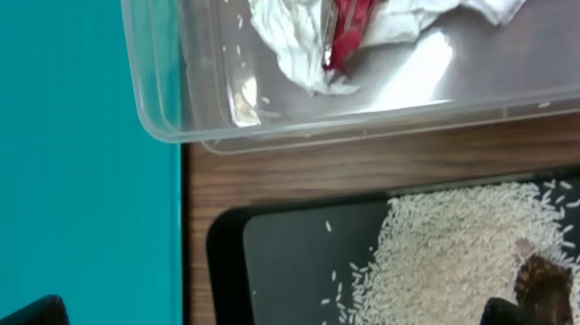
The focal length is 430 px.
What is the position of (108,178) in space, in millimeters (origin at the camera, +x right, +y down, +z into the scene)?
(-144, 13, 334)

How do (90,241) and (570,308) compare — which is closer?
(570,308)

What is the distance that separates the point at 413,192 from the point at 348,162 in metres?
0.046

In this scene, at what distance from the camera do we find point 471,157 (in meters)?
0.271

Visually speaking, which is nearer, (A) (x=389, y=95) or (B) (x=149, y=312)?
(A) (x=389, y=95)

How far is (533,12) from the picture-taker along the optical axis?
262 millimetres

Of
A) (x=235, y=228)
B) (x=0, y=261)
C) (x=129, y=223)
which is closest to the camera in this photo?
(x=235, y=228)

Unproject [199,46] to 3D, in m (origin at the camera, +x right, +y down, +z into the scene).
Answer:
(-0.066, -0.084, 0.309)

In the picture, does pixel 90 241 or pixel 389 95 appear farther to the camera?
pixel 90 241

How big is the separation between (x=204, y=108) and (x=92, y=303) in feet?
0.600

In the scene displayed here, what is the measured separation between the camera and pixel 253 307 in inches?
11.97

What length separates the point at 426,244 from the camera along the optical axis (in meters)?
0.275

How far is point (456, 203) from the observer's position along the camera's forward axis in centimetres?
27.1

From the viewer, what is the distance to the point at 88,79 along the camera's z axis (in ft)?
1.112

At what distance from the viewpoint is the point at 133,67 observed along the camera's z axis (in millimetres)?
213

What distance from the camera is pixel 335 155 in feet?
0.963

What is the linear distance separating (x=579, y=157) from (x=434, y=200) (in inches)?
3.37

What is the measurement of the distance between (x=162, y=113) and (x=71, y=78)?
0.173 metres

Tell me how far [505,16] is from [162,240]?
0.893 feet

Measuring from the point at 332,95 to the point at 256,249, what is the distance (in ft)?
0.394

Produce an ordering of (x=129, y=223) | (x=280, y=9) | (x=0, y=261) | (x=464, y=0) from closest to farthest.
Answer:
(x=464, y=0)
(x=280, y=9)
(x=129, y=223)
(x=0, y=261)

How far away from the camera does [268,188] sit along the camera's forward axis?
305mm

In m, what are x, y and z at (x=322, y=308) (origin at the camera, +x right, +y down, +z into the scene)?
(0.022, 0.100, 0.293)
